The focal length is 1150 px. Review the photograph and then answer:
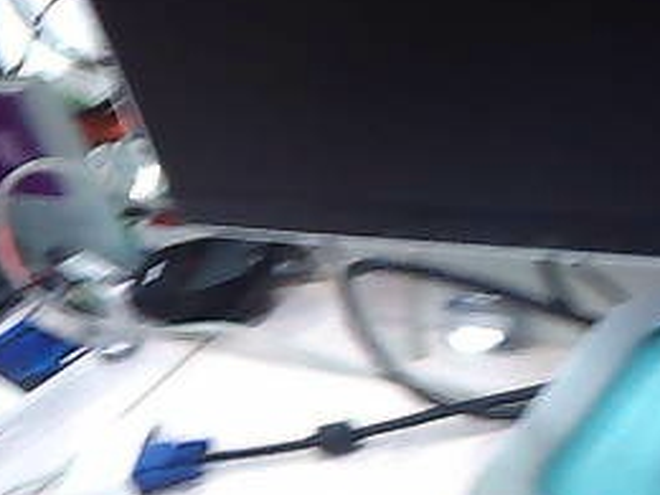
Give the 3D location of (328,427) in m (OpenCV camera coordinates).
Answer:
(0.000, 0.093, 0.588)

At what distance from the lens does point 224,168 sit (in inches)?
15.50

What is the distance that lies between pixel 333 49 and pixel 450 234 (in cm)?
6.5

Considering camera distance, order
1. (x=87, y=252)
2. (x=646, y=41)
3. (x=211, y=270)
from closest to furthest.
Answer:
(x=646, y=41)
(x=211, y=270)
(x=87, y=252)

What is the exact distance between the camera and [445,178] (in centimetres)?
33.8

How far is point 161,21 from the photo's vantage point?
1.213ft

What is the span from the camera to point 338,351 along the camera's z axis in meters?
0.669

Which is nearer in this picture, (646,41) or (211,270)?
(646,41)

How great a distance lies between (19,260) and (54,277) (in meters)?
0.069

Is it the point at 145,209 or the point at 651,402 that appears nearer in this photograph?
the point at 651,402

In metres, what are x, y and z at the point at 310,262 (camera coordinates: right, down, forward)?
(-0.012, 0.010, 0.752)

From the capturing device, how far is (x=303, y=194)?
0.377m

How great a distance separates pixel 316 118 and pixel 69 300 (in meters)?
0.481

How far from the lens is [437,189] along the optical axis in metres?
0.342

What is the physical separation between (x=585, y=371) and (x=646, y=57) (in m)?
0.160

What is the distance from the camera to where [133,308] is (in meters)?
0.760

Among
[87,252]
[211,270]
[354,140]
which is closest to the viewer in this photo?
[354,140]

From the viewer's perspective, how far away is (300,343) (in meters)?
0.687

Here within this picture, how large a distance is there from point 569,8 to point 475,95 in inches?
1.51

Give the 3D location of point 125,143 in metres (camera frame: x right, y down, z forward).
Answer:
(-0.142, -0.072, 0.810)

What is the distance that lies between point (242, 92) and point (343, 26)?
0.052 m

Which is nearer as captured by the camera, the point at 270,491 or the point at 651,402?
the point at 651,402

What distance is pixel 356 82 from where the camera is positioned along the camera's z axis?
337mm
